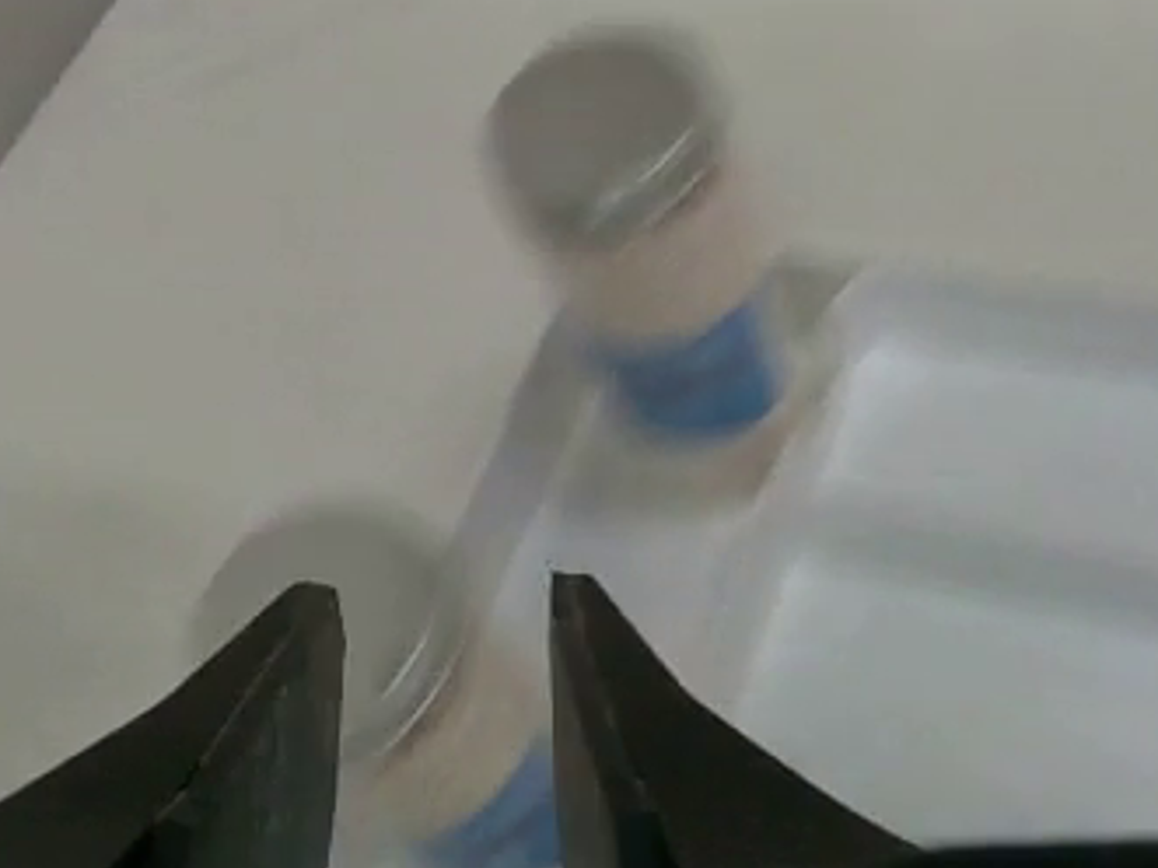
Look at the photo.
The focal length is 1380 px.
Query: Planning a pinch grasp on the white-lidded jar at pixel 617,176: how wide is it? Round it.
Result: 0.05 metres.
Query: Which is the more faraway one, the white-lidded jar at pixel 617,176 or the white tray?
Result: The white tray.
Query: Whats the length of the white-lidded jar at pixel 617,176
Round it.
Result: 0.12 metres.
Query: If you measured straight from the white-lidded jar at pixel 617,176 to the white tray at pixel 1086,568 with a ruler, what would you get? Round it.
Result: 0.18 metres.
